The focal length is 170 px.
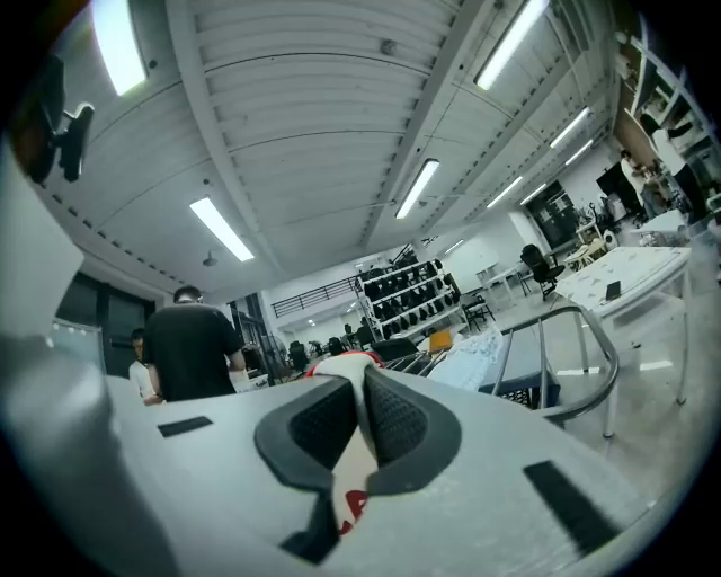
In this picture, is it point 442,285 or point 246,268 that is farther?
point 442,285

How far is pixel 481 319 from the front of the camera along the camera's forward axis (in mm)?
3656

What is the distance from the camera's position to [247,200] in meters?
1.61

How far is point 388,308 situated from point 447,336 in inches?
48.48

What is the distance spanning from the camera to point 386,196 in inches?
97.48

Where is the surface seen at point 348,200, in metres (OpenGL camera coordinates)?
(-0.217, 1.285, -2.474)

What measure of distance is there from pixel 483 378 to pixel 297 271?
3.76 metres

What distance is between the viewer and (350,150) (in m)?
1.65

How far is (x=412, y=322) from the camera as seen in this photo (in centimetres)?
319.8

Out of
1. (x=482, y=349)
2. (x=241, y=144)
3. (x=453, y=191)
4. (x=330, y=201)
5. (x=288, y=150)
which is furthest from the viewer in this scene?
(x=453, y=191)

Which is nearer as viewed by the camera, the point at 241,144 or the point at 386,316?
the point at 241,144

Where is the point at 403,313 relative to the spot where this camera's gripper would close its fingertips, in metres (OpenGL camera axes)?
(0.815, -0.558, -3.132)

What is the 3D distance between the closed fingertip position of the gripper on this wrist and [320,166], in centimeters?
218.2

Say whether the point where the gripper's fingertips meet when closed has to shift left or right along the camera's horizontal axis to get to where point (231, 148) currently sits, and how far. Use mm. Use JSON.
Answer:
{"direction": "left", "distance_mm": 1159}

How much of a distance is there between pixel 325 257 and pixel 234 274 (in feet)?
6.45

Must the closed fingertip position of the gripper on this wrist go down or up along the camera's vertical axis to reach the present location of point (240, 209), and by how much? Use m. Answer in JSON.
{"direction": "up", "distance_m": 0.847}

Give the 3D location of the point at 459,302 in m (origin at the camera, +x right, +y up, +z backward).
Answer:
(2.221, -0.459, -3.586)

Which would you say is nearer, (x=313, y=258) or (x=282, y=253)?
(x=282, y=253)

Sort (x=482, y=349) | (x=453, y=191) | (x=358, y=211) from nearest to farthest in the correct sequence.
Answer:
(x=482, y=349) → (x=358, y=211) → (x=453, y=191)

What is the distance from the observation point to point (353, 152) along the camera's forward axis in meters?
1.69

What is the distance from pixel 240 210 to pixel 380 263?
12.896 feet

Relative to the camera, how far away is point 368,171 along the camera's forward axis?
2072 millimetres

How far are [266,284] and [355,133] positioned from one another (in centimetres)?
327.1

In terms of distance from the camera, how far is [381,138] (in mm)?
1605

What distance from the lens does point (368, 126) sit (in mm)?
1422

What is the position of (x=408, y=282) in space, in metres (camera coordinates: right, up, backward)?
(0.978, 0.009, -3.551)

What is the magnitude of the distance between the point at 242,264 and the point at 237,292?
35.42 inches
